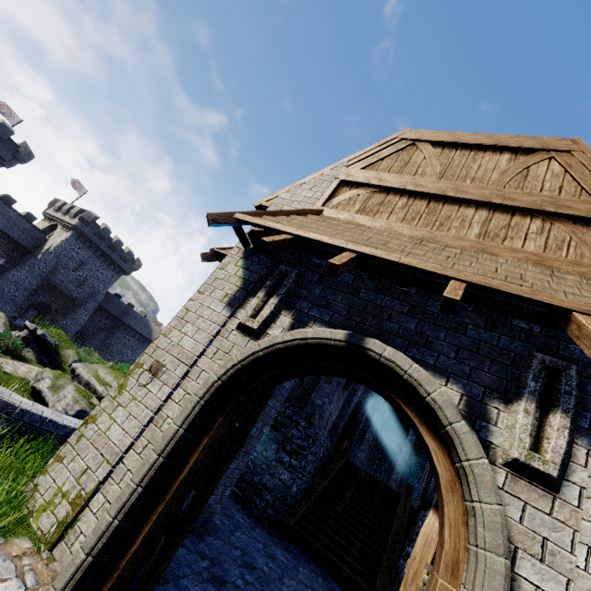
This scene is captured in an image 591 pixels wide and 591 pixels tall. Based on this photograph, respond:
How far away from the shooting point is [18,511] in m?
3.68

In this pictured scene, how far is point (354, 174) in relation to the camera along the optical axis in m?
6.07

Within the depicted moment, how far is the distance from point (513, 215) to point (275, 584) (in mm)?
8395

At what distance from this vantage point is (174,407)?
13.4 feet

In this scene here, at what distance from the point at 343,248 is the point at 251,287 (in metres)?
1.79

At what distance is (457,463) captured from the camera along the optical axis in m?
2.94

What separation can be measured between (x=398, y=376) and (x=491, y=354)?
1145mm

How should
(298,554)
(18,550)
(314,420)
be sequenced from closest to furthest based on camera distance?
(18,550) → (298,554) → (314,420)

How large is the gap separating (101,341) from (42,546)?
54.8m

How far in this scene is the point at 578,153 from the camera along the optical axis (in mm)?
4988

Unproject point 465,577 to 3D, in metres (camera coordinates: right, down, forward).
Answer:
(1.46, 2.41, 2.53)

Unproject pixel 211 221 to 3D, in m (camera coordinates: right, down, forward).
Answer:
(-1.34, -1.19, 4.72)

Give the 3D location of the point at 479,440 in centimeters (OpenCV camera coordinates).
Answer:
(192, 151, 308)

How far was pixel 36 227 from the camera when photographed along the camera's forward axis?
42.6m

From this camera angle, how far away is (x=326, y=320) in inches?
170

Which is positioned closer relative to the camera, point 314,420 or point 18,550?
point 18,550

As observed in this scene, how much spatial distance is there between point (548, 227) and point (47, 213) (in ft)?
194

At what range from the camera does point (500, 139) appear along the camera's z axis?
18.5 ft

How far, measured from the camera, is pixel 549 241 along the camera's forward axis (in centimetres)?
426

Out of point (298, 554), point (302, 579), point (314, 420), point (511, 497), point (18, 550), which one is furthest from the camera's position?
point (314, 420)

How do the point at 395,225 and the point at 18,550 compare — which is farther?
the point at 395,225

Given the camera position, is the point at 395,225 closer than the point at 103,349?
Yes

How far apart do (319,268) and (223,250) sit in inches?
221
